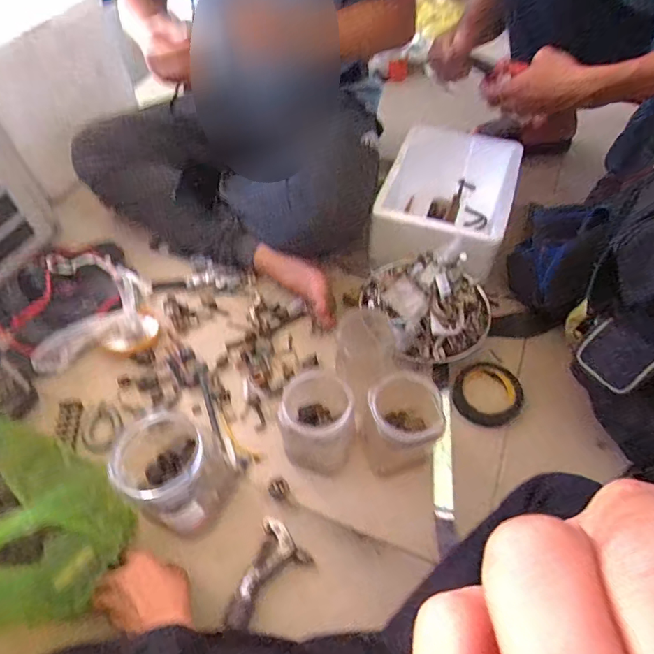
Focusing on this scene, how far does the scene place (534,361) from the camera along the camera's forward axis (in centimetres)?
75.1

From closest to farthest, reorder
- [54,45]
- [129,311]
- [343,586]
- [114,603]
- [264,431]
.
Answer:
[114,603] → [343,586] → [264,431] → [129,311] → [54,45]

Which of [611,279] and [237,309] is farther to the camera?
[237,309]

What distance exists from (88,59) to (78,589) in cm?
109.2

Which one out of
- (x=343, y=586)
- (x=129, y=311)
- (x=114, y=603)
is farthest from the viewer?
(x=129, y=311)

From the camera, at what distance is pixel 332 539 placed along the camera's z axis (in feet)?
2.060

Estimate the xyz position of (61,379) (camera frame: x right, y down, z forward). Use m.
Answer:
(-0.431, 0.086, 0.743)

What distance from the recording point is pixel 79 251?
0.869m

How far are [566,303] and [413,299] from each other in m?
0.272

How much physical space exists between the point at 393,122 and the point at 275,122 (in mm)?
372

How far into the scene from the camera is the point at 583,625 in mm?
66

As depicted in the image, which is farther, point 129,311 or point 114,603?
point 129,311

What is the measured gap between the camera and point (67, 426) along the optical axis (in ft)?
2.325

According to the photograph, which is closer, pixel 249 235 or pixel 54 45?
pixel 249 235

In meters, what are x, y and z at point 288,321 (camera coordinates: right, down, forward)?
(-0.068, -0.009, 0.822)

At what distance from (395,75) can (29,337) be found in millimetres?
1211

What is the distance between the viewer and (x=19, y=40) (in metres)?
0.899

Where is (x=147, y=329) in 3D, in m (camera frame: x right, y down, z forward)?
(-0.319, 0.004, 0.814)

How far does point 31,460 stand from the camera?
64.3cm

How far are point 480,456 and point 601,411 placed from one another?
0.615ft

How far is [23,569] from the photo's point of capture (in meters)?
0.450

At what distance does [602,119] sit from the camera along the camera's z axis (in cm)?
99.7

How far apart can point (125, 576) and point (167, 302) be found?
1.542 ft
